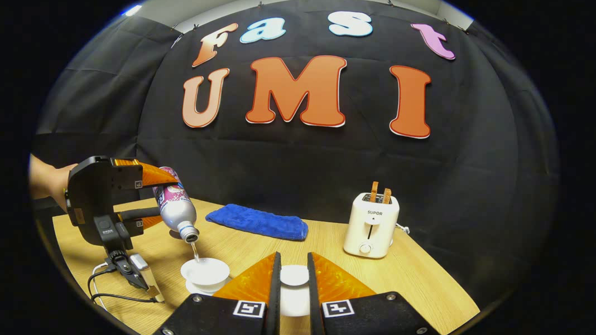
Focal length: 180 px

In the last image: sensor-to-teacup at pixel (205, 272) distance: 189 millimeters
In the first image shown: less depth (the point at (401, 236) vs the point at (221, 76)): the point at (401, 236)
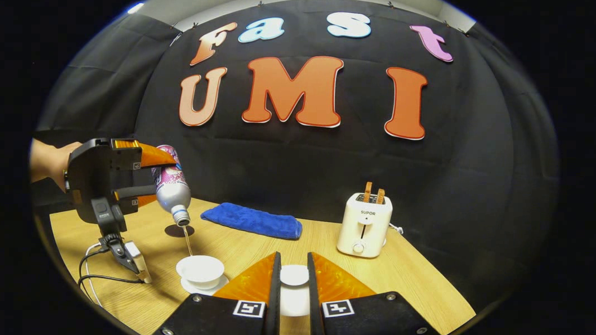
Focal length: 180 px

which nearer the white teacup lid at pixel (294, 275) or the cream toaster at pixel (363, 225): the white teacup lid
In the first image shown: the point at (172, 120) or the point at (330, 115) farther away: the point at (172, 120)
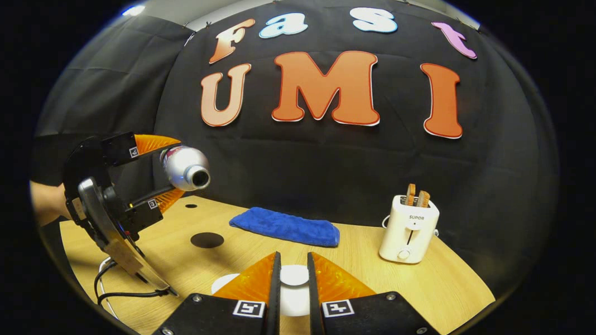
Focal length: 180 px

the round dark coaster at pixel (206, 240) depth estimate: 396 millimeters
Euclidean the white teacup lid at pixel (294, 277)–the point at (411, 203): 378 millimeters
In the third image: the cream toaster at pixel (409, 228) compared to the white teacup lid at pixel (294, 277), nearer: the white teacup lid
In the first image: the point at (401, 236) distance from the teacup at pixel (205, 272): 546 millimeters
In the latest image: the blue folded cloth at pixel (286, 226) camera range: 517 millimeters
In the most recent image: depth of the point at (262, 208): 666 millimeters
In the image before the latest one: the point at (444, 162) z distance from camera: 441 millimeters
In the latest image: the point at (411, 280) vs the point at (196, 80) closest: the point at (411, 280)
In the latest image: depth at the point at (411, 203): 358 millimeters
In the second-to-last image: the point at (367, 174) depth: 539 millimeters
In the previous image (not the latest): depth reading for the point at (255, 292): 78 millimeters
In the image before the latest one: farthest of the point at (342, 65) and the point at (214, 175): the point at (214, 175)
